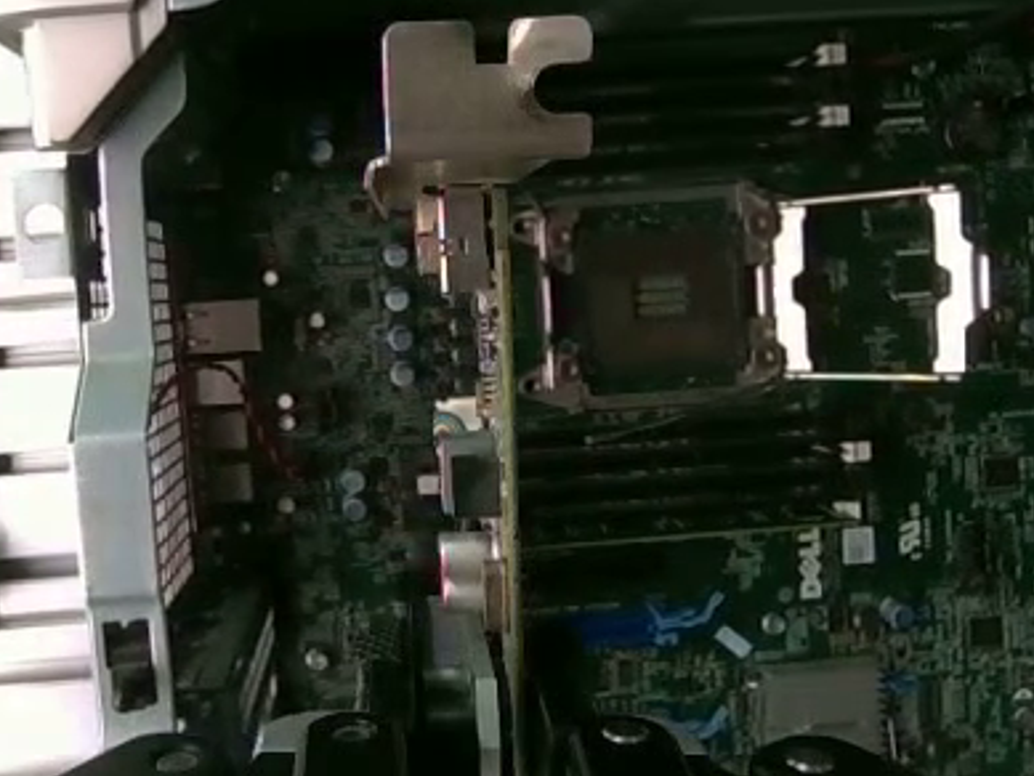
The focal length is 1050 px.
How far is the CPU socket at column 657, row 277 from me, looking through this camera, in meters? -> 0.367 meters
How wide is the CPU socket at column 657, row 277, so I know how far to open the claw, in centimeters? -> 8.1 centimeters
